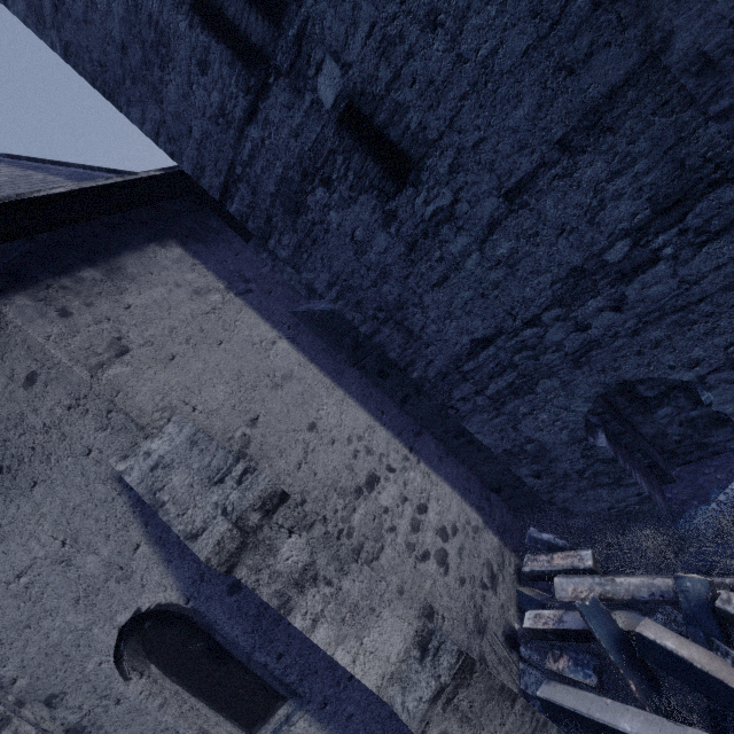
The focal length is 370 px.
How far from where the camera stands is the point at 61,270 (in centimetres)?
369

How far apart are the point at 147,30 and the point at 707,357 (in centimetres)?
618

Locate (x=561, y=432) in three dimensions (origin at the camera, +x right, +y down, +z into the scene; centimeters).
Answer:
(229, 78, 433)

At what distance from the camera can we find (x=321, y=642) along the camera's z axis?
267cm

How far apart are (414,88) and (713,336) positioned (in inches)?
132

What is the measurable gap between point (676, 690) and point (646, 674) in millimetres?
211

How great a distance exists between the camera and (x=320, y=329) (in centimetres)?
527

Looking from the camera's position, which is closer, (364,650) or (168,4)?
(364,650)

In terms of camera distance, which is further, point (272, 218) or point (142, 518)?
point (272, 218)

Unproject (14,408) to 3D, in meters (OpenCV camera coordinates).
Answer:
(-3.17, 0.38, 3.29)

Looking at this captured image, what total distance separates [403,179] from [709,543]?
462 centimetres

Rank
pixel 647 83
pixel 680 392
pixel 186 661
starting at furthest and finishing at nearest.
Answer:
pixel 680 392 > pixel 186 661 > pixel 647 83

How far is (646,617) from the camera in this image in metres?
3.60

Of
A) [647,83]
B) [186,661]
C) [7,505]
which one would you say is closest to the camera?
[647,83]

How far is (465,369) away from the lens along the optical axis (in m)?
4.37

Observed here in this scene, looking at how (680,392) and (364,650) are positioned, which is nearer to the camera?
(364,650)

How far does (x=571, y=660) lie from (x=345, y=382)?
3.96m

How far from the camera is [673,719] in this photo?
288cm

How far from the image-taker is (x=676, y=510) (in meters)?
4.14

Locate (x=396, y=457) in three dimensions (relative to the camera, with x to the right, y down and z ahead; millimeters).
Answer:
(398, 1224, 4988)

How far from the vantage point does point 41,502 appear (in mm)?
3391

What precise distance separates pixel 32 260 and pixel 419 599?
5302 mm

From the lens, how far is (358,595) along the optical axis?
9.25 feet
